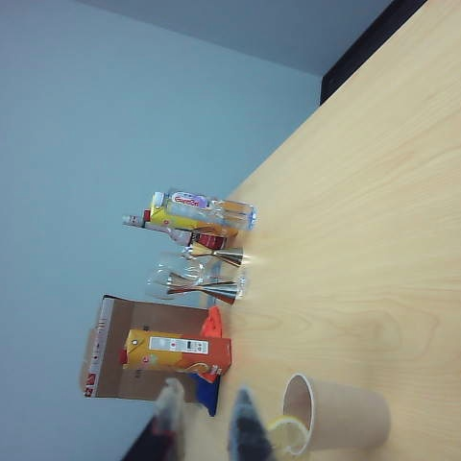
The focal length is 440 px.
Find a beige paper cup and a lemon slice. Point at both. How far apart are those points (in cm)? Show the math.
Beige paper cup: pixel (344, 417), depth ≈ 42.7 cm
Lemon slice: pixel (288, 434), depth ≈ 45.2 cm
Difference across the image ≈ 5.9 cm
Depth difference = 45.2 - 42.7 = 2.5 cm
Straight-line distance = √(difference across the image² + depth difference²) = √(5.9² + 2.5²) = 6.4 cm
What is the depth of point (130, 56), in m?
2.15
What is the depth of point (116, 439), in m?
1.76
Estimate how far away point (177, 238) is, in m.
1.21
